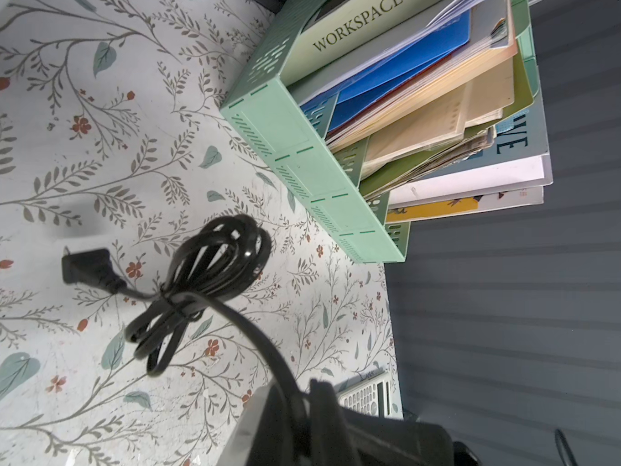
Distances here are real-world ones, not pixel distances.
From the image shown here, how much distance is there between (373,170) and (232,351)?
278mm

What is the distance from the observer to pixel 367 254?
0.495 metres

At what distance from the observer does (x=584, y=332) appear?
19.78 inches

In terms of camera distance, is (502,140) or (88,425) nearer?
(88,425)

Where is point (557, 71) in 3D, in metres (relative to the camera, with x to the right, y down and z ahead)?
(0.390, -0.240, 0.498)

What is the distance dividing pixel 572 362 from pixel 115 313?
64.8 centimetres

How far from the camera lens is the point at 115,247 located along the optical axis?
239 mm

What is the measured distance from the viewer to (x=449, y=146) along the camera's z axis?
1.133ft

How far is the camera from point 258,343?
0.108m

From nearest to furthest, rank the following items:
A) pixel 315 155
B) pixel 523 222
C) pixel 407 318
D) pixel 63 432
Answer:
pixel 63 432, pixel 315 155, pixel 523 222, pixel 407 318

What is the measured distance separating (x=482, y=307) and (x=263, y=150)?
0.488 m

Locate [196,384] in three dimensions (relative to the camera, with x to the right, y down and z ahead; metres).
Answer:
(-0.107, 0.131, 0.285)

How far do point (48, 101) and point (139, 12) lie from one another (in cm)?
12.0

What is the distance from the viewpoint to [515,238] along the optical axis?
21.57 inches

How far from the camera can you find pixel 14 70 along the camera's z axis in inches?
7.77

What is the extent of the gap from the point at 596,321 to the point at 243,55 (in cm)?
62.6

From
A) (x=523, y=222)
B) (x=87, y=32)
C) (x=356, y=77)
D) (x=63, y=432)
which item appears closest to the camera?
(x=63, y=432)

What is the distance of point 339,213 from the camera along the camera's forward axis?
0.426 m

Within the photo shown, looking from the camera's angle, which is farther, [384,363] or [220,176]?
[384,363]

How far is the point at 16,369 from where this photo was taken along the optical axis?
7.43 inches

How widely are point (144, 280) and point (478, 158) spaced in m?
0.408

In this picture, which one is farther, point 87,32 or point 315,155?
point 315,155

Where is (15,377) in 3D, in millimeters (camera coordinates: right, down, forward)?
(-187, 85, 188)
